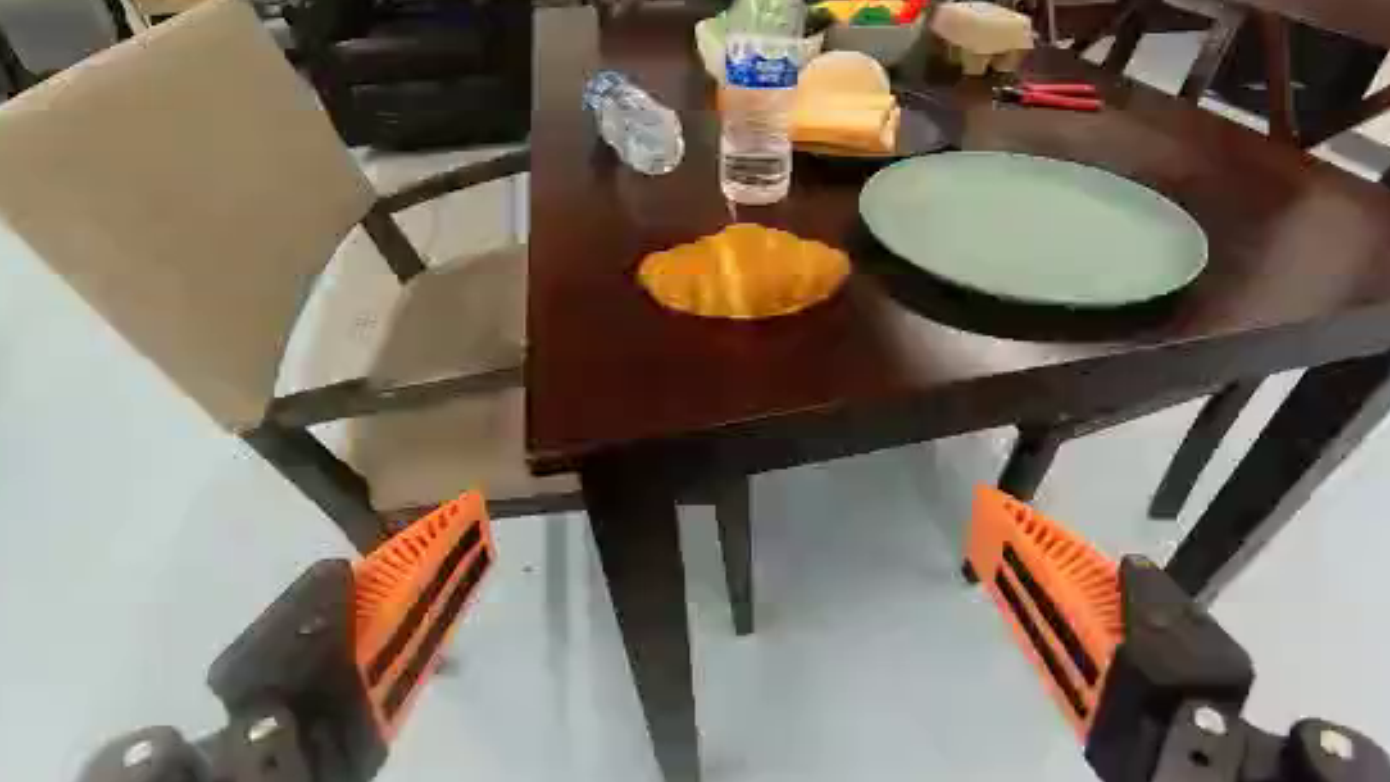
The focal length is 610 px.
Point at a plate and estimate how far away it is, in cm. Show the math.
Location: (1034, 232)
Opposite edges: (861, 209), (1207, 252)
Span in the image = √((1207 - 861)² + (252 - 209)²) = 349 px
Actual span ≈ 25.2 cm
Depth = focal length · actual span / span in the image = 610 · 25.2 / 349 = 44.0 cm
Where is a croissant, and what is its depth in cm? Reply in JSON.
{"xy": [742, 273], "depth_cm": 39.4}
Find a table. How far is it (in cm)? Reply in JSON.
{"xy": [886, 365], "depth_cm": 37.4}
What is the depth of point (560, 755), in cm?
83.7
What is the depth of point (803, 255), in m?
0.408
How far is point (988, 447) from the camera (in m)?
1.265
